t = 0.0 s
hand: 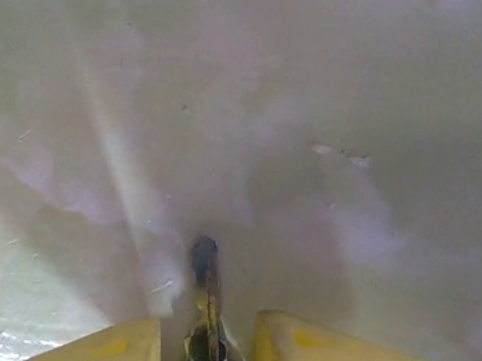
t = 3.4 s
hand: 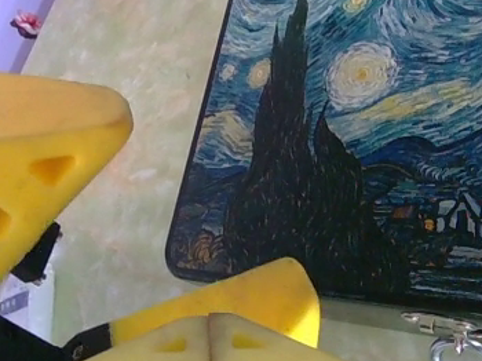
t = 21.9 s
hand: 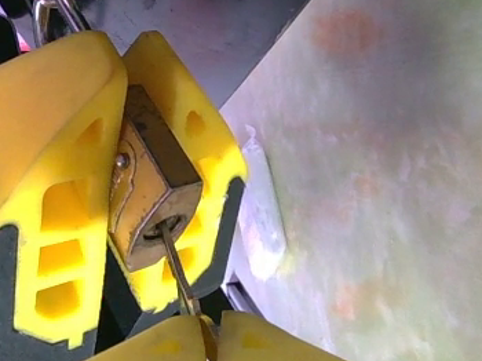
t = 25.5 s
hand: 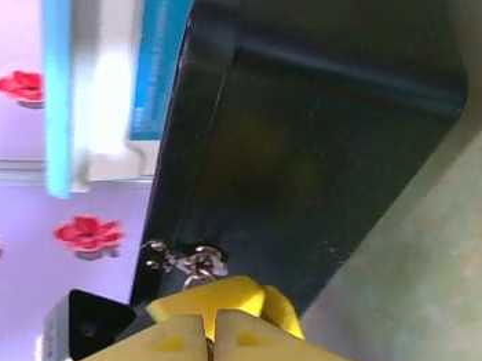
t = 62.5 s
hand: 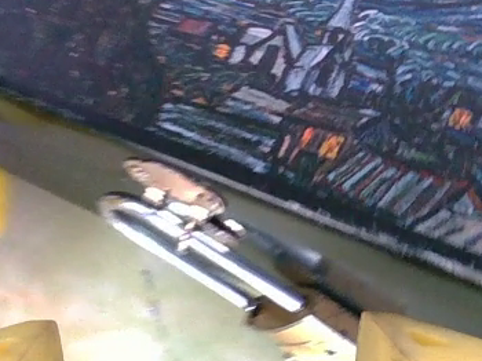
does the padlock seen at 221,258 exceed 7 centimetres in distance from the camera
Yes.

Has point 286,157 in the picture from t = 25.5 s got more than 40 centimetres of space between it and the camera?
No.

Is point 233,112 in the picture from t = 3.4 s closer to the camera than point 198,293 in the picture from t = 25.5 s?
No.

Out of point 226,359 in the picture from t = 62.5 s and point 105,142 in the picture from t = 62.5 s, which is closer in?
Point 105,142 in the picture from t = 62.5 s.

